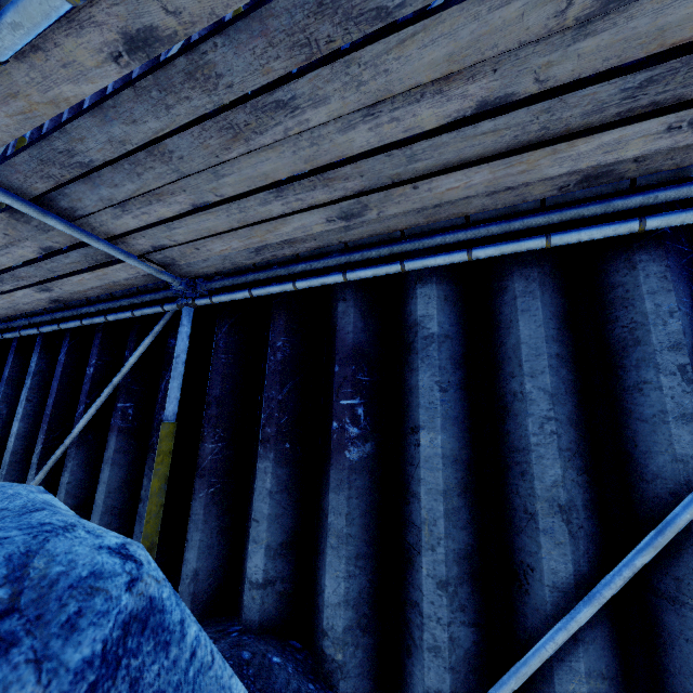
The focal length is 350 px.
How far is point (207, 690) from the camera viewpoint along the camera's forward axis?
0.67 m

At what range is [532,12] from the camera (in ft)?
3.01

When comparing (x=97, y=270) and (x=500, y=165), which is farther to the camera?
(x=97, y=270)

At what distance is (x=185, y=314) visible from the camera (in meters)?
2.54

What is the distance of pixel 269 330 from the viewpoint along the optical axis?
2.43 m

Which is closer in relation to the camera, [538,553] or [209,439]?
[538,553]

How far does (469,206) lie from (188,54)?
125 cm

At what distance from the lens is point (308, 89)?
114cm

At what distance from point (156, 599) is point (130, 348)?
2.73 meters

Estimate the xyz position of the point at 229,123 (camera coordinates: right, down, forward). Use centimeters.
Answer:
(-43, -82, 127)

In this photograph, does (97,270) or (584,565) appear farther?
(97,270)

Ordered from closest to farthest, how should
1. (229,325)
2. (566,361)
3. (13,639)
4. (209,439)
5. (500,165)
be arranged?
(13,639), (500,165), (566,361), (209,439), (229,325)

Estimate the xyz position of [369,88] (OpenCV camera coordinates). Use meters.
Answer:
(0.08, -0.84, 1.12)

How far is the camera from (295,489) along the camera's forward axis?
2090 mm

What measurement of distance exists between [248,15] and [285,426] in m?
1.86

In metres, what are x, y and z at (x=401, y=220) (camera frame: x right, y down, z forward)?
(0.28, -0.65, 1.79)

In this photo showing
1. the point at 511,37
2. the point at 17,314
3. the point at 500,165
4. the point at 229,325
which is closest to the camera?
the point at 511,37

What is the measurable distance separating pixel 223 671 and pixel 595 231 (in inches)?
78.4

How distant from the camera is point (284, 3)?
92cm

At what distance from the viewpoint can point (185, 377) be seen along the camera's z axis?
267 cm

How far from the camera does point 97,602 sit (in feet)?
1.99

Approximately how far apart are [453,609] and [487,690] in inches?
14.0

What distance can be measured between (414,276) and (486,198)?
564mm
